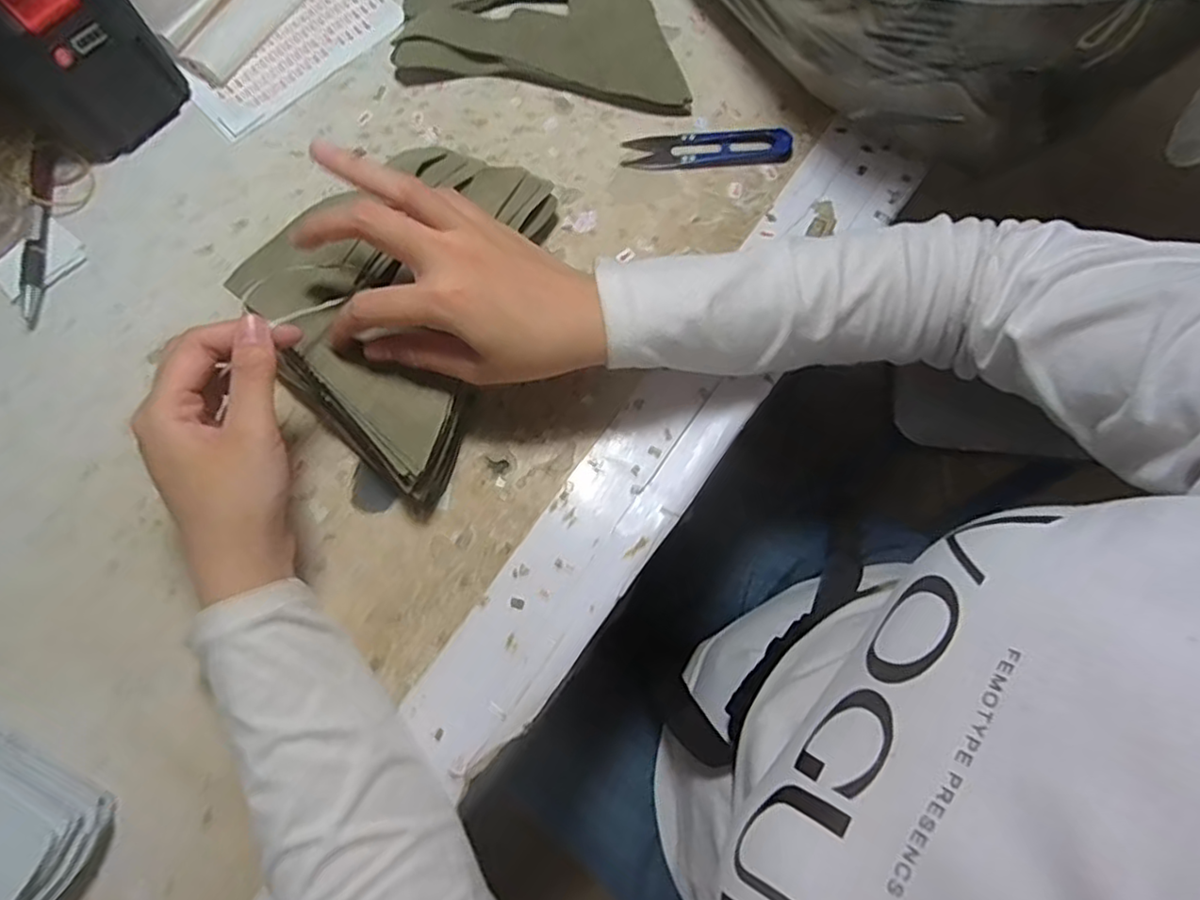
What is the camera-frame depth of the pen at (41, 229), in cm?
40.6
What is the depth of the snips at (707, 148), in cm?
41.7
